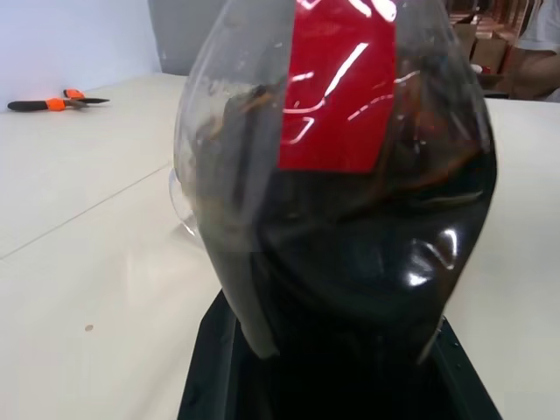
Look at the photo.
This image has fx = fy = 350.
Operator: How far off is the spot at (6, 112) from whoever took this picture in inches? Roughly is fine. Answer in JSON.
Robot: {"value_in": 24}
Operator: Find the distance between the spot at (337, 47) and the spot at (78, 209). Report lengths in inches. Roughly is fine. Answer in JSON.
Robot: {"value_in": 12}
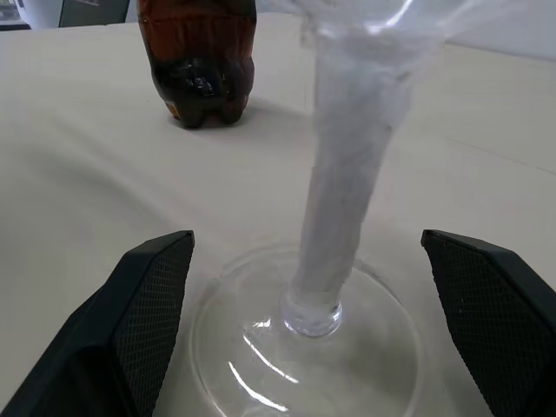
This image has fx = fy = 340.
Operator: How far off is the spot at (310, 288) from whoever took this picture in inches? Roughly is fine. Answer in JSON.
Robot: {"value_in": 4}
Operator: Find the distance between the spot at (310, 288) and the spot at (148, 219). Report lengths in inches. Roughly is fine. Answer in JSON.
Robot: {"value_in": 4}
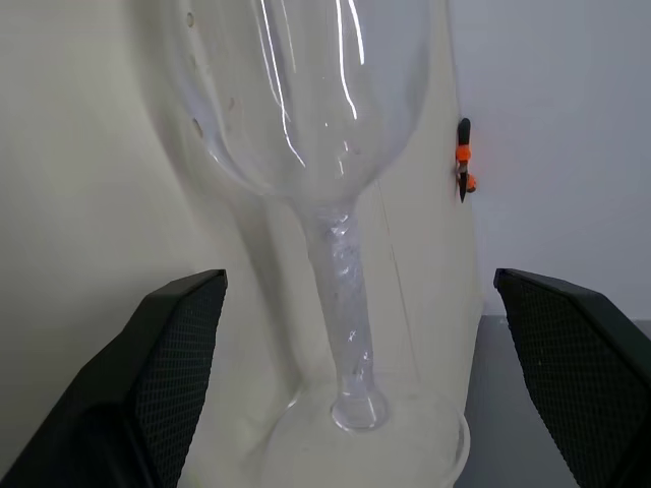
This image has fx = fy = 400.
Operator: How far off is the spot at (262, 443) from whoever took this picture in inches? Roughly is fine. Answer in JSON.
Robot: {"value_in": 6}
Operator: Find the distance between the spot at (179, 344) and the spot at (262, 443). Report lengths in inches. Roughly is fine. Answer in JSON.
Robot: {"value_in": 3}
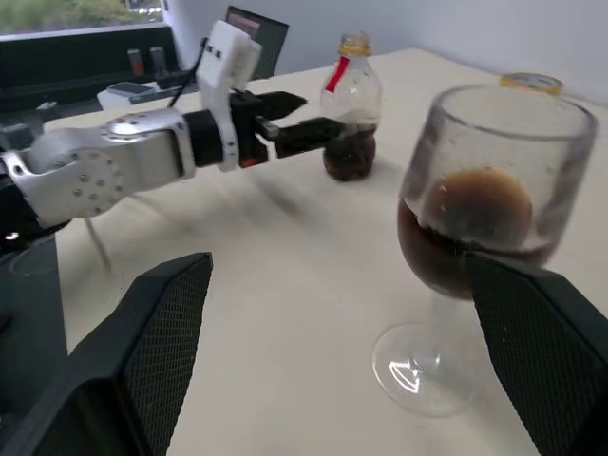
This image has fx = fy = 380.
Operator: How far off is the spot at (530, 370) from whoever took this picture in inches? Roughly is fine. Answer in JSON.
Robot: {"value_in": 3}
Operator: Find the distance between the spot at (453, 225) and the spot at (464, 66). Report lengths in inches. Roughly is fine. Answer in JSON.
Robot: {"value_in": 31}
